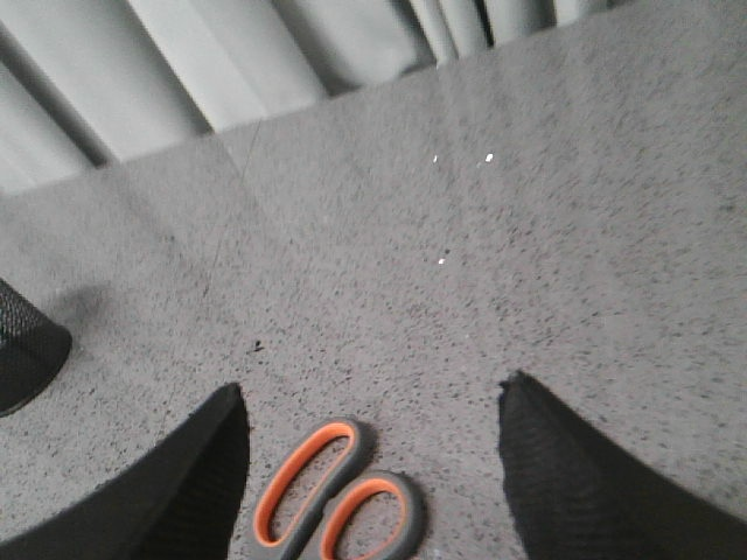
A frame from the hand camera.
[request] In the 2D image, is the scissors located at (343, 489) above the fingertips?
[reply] No
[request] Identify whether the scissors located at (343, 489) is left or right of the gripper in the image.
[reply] Left
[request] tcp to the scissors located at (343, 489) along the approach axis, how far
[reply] 112 millimeters
